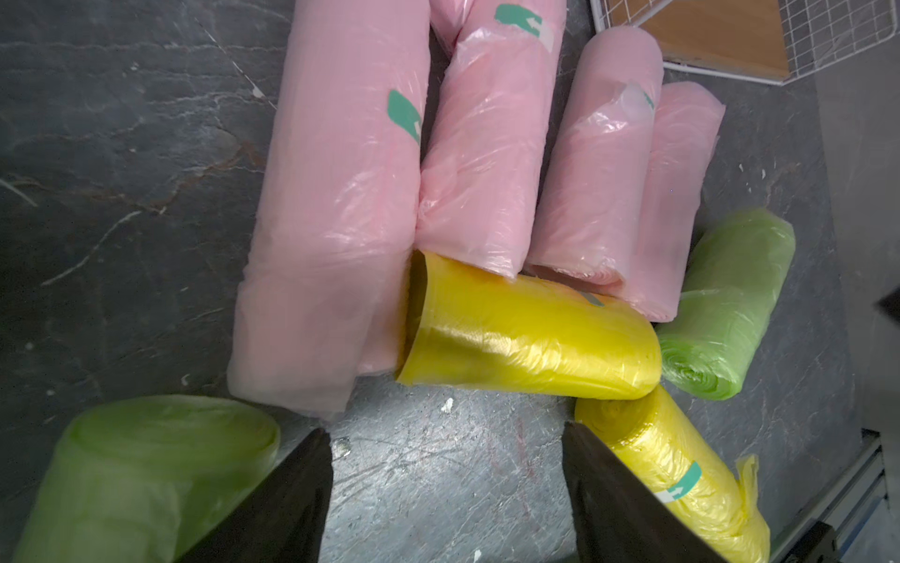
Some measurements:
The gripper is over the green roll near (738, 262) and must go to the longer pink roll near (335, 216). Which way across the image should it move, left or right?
Left.
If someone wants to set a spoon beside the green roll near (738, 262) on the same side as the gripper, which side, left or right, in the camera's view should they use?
Left.
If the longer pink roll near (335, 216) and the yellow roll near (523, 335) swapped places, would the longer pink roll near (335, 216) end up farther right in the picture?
Yes.
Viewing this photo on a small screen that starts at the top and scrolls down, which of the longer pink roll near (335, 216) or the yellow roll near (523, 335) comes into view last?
The yellow roll.
